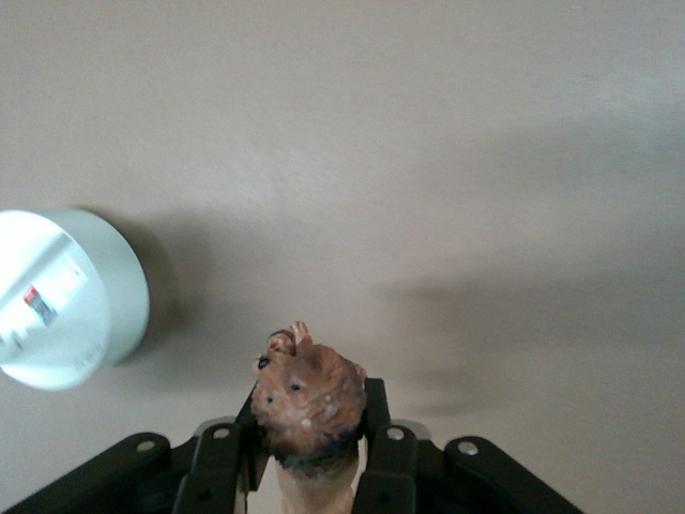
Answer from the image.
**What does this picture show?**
It shows a black gripper with a brownish figurine between its jaws, and a pale cylindrical object off to the left against a plain surface.

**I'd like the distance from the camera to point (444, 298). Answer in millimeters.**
About 242 mm.

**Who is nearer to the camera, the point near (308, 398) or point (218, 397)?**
The point near (308, 398).

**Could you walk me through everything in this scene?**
A black two-jawed gripper reaches in from the bottom and has a reddish-brown figurine between its fingers. To the left is a pale, rounded object with a small label on its bright end. The background is a plain beige-grey surface with soft shadows.

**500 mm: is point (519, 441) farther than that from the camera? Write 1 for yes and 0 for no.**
0

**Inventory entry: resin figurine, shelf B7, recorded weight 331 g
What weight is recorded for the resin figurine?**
331 g

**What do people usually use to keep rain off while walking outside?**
An umbrella

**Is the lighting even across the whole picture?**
No, there are soft shadows and the left edge has a very bright, washed-out patch.

